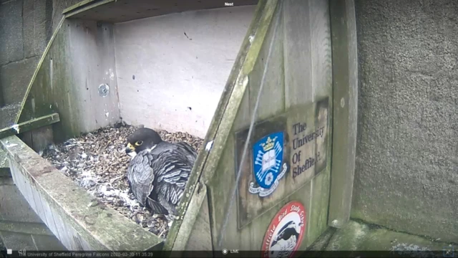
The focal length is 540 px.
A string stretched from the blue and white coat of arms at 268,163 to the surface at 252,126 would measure 100 mm.
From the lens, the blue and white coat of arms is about 1176 mm away.
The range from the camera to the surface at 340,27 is 1322 mm.
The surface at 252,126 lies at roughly 1129 mm from the camera.
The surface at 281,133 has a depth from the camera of 1199 mm.
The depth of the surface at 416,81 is 1316 mm.
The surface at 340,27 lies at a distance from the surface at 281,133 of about 324 mm.
